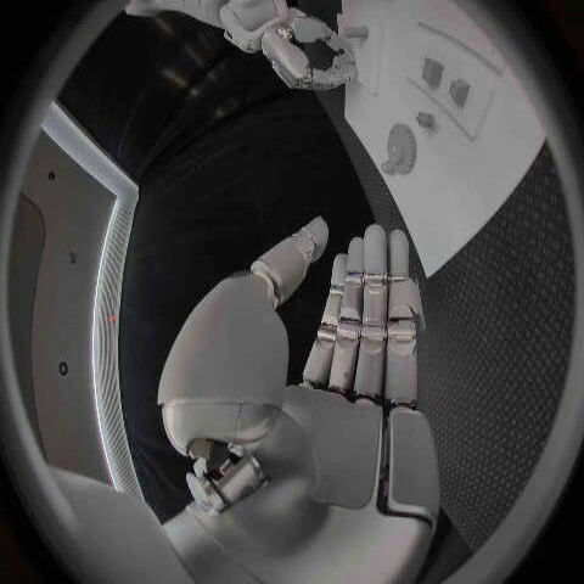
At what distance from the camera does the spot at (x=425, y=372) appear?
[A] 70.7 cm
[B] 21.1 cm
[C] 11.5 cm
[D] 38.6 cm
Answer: [B] 21.1 cm
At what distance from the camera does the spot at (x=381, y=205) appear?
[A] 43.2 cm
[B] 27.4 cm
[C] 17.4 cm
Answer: [B] 27.4 cm
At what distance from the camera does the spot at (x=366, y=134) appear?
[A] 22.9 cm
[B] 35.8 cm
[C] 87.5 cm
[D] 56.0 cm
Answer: [A] 22.9 cm
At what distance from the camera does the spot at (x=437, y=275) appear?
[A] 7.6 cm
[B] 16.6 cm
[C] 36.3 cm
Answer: [B] 16.6 cm
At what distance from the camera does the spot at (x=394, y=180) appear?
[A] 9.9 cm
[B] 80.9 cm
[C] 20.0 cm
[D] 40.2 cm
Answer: [C] 20.0 cm
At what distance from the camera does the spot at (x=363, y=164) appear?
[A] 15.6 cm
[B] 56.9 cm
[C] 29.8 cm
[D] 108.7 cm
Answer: [C] 29.8 cm
